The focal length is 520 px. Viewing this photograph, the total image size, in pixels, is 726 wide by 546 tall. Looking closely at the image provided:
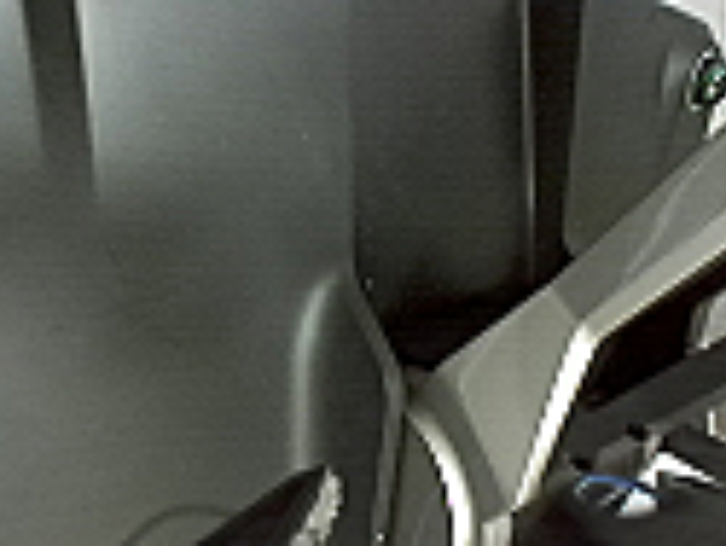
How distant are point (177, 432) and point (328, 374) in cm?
7.9

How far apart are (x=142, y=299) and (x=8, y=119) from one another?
0.084 metres

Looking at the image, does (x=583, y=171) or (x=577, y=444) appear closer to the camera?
(x=577, y=444)

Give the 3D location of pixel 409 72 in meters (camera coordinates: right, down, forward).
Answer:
(0.030, -0.128, 0.335)

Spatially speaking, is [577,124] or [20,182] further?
[577,124]

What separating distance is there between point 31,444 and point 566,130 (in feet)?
1.208

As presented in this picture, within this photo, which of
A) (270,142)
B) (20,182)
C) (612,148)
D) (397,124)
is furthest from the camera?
(612,148)

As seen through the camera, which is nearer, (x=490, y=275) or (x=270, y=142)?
(x=270, y=142)

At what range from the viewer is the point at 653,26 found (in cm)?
40.2

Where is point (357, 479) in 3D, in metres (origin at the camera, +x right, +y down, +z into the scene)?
(-0.003, 0.114, 0.286)

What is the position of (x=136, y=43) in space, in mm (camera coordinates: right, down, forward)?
(-88, -89, 208)

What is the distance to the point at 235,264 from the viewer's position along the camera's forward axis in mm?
254

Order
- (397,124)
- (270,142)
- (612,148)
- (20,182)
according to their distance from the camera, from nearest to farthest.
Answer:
(20,182) < (270,142) < (397,124) < (612,148)

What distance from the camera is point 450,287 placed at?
0.372m

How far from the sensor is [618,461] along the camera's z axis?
0.226 m

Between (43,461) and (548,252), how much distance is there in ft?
1.120

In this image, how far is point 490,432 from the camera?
0.250 meters

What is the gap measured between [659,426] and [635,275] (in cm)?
6.4

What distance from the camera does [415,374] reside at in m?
0.296

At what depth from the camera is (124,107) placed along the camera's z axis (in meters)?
0.211

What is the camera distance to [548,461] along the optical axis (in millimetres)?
236

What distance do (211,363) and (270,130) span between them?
11.5cm

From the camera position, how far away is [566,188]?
0.381 metres
